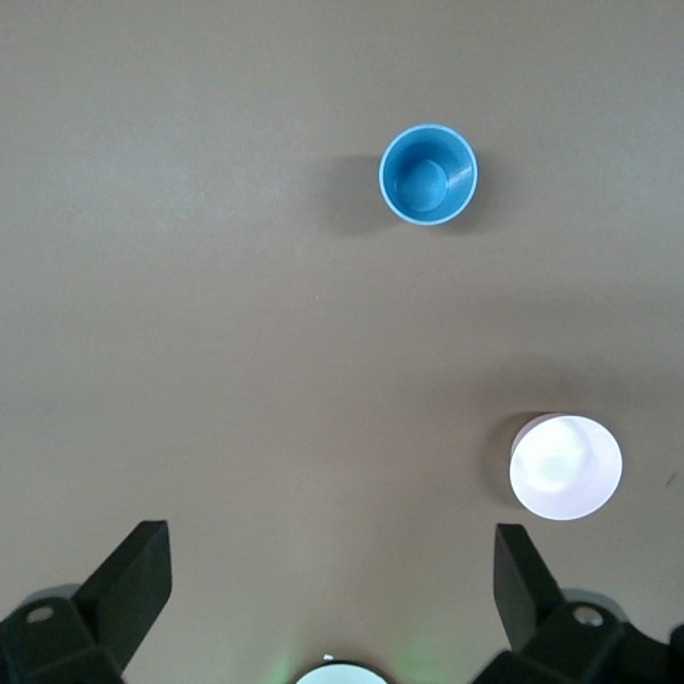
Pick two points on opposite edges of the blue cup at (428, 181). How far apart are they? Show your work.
Actual span ≈ 9.1 cm
Edge pixels: (428, 124), (428, 224)
Span in pixels = 224 - 124 = 100 px
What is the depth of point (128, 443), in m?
0.63
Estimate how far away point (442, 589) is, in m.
0.66
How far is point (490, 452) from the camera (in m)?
0.62
